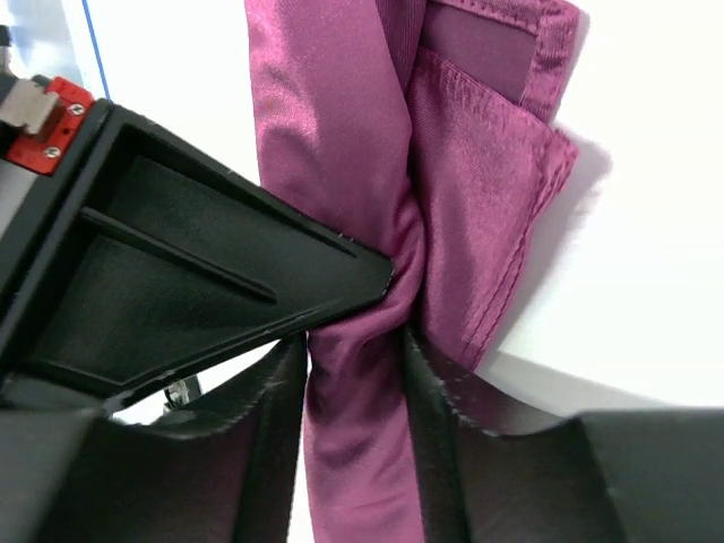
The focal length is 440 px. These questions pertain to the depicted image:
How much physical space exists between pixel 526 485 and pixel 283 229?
8.7 cm

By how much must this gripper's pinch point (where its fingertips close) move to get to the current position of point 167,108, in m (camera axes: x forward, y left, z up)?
(0.120, 0.116, 0.122)

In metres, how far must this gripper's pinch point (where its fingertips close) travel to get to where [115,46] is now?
0.300

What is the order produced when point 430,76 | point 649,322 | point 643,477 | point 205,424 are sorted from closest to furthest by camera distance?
1. point 643,477
2. point 205,424
3. point 649,322
4. point 430,76

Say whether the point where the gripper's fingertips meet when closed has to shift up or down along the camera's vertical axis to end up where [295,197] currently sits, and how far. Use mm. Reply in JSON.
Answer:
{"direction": "up", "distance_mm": 41}

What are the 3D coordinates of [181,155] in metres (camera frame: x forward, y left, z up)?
(0.100, 0.041, 0.027)

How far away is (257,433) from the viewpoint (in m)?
0.079

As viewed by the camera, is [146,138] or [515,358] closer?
[146,138]

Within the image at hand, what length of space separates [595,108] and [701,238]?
3.3 centimetres

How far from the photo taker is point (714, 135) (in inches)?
3.07

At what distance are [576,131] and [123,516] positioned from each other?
10.2cm

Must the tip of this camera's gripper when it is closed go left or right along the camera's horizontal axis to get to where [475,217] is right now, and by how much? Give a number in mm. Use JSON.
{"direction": "right", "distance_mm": 32}

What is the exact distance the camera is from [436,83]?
114mm

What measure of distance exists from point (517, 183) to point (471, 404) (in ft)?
0.174

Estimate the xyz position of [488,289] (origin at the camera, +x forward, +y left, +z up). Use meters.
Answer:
(0.116, -0.034, -0.004)

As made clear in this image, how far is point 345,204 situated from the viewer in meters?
0.119

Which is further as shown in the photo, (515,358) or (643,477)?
(515,358)

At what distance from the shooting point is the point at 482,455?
56 millimetres

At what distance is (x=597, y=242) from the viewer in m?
0.098

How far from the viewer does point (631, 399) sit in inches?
3.95

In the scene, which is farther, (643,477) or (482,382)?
(482,382)

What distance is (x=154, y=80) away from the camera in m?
0.274

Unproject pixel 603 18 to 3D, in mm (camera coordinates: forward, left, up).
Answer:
(86, -48, 50)

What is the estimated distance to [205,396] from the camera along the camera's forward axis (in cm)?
9.1

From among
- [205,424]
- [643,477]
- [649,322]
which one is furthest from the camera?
[649,322]

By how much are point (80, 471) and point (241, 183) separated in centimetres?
8.2

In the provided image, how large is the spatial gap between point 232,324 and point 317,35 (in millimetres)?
74
